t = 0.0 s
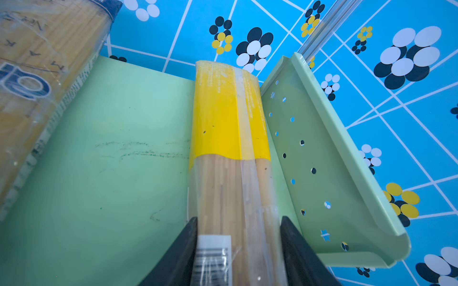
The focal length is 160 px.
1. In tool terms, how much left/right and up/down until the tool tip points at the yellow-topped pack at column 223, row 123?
1.0 cm left / 3.9 cm up
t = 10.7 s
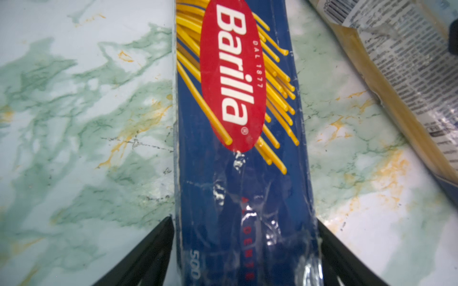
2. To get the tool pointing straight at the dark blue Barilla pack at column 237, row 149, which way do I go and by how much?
0.1 cm right / 4.9 cm up
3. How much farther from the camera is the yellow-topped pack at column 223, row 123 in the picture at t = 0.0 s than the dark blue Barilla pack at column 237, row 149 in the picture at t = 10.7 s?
4.9 cm
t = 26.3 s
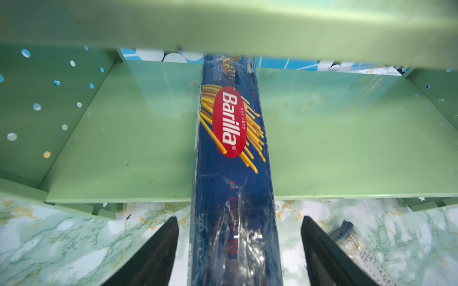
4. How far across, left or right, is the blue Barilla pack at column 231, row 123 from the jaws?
0.4 cm left
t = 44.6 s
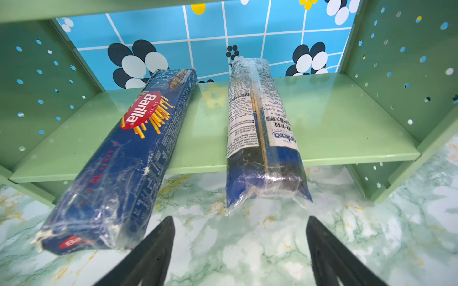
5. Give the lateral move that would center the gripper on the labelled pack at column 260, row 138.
2.5 cm right
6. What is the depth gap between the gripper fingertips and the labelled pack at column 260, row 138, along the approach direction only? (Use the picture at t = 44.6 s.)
Approx. 8.1 cm
